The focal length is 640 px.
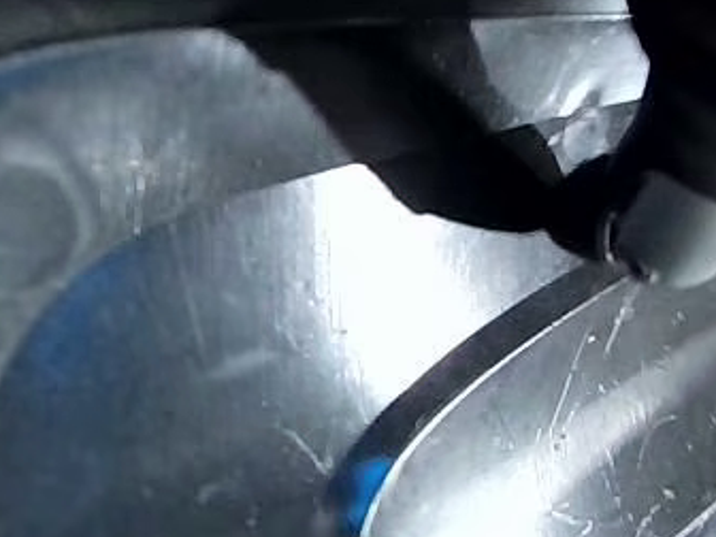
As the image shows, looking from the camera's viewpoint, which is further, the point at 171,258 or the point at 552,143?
the point at 552,143

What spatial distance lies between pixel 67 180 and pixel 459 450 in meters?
0.082

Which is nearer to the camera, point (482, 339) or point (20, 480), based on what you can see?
point (20, 480)

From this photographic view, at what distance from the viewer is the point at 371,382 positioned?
0.356 ft

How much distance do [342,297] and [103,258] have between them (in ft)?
0.127

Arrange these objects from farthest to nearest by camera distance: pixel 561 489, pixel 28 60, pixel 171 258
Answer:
pixel 561 489
pixel 171 258
pixel 28 60

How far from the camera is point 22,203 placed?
6.6 cm

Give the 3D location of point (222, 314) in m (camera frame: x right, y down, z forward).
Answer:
(-0.018, 0.006, 0.089)

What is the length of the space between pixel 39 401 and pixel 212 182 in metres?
0.031

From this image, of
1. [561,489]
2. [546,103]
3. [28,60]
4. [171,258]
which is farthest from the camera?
[561,489]

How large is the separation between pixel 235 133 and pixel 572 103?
0.187 feet

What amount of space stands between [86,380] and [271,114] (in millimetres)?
39

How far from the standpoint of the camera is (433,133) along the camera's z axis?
0.099m

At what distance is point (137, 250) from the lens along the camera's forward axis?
7.7cm

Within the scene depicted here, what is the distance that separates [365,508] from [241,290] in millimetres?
45

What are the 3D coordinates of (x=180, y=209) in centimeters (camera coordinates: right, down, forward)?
(-2.0, -0.7, 7.7)

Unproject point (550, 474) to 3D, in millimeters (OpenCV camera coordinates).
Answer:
(41, 43, 133)

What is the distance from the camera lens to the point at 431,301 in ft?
0.367

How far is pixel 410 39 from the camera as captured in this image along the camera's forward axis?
8.9 centimetres

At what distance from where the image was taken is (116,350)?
0.080 meters

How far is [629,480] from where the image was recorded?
5.82 inches

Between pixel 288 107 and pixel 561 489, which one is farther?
pixel 561 489

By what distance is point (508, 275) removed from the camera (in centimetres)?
11.8
